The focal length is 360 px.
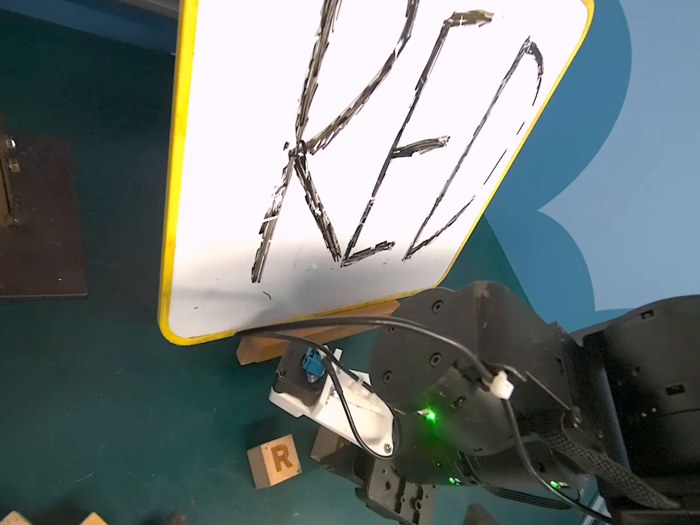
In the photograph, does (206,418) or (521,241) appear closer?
(206,418)

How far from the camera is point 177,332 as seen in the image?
0.23 m

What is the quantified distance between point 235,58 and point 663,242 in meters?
0.75

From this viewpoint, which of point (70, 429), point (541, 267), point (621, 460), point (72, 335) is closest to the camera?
point (621, 460)

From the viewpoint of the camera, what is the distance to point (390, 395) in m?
0.18

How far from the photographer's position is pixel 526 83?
0.34 m

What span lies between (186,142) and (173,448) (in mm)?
205

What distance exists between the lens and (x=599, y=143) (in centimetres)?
70.5

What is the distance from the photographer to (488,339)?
16.2 centimetres

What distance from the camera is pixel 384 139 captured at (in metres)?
0.27

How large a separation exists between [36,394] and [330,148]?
24.5cm

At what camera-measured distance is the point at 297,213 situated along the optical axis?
248 millimetres

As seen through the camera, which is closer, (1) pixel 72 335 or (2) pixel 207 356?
(1) pixel 72 335

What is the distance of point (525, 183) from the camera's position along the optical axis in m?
0.79

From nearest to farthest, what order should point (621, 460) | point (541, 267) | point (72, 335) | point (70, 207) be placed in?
point (621, 460), point (72, 335), point (70, 207), point (541, 267)

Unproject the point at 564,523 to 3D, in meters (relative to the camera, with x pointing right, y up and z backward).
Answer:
(0.299, -0.341, -0.492)

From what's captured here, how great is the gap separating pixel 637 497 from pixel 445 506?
0.28m

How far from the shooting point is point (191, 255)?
0.690ft

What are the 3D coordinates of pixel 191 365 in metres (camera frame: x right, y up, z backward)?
(-0.133, -0.081, -0.288)

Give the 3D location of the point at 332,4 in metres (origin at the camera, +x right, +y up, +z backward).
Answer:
(-0.010, 0.114, -0.191)

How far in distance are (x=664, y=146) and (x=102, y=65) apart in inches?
31.60

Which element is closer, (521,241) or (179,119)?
(179,119)

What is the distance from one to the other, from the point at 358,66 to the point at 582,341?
184 millimetres
